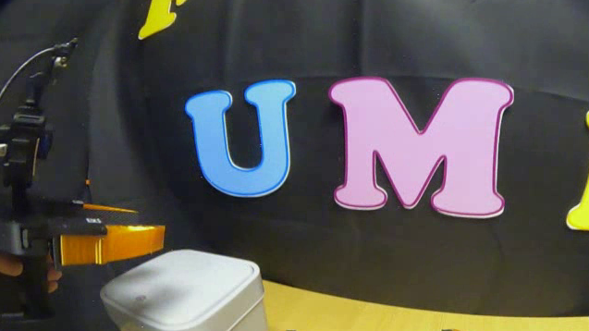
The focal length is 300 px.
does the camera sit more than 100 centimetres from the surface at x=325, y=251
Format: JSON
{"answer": false}
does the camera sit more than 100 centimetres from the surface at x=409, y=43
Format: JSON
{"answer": false}
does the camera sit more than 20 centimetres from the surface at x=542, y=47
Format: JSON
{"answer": true}
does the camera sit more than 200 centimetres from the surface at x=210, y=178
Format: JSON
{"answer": false}
